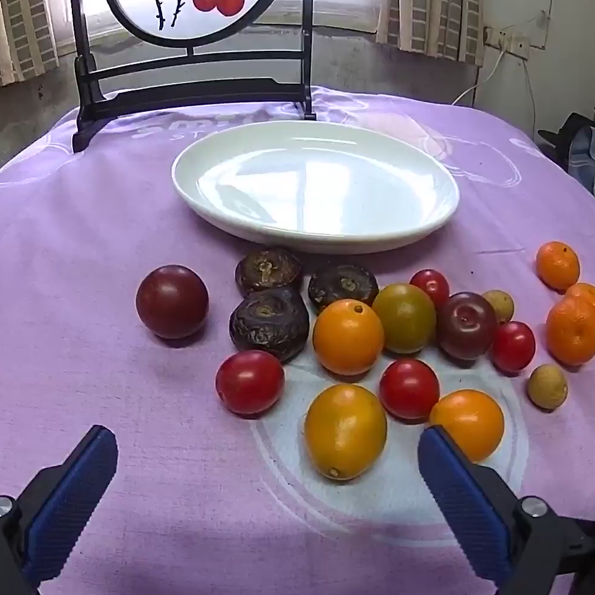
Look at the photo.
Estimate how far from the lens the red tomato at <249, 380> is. roughly 16.4 cm
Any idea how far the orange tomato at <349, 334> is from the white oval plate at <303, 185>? roughly 20.2 cm
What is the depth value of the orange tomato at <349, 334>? roughly 17.1 cm
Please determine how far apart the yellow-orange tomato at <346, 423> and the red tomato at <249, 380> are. roughly 4.9 cm
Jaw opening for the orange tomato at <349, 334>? roughly 3.5 cm
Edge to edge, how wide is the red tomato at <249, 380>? roughly 3.2 cm
